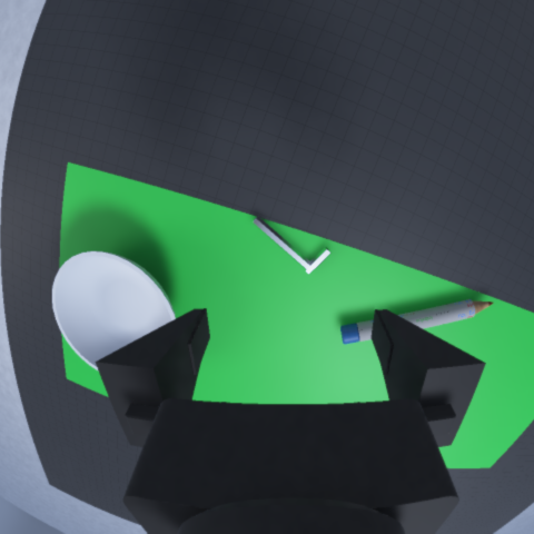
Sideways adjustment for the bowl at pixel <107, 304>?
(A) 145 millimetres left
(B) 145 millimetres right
A
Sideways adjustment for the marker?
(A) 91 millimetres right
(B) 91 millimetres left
A
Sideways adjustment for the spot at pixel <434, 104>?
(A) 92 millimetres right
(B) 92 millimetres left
A
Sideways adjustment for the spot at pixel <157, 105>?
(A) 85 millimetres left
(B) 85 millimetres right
A
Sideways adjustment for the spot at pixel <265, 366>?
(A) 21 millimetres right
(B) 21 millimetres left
B
